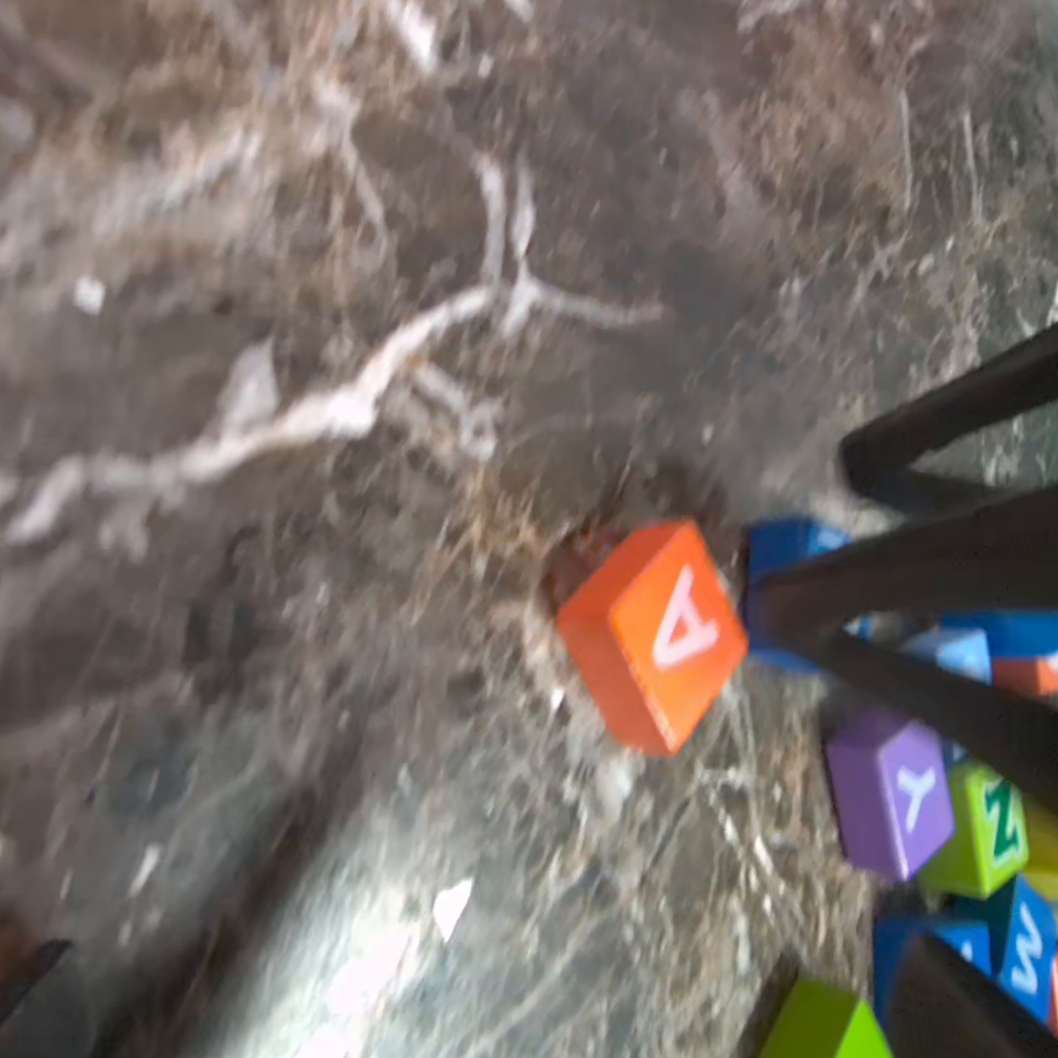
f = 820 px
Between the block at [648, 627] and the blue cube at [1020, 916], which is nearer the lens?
block
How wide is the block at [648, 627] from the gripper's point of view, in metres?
0.032
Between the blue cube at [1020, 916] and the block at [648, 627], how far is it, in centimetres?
16.2
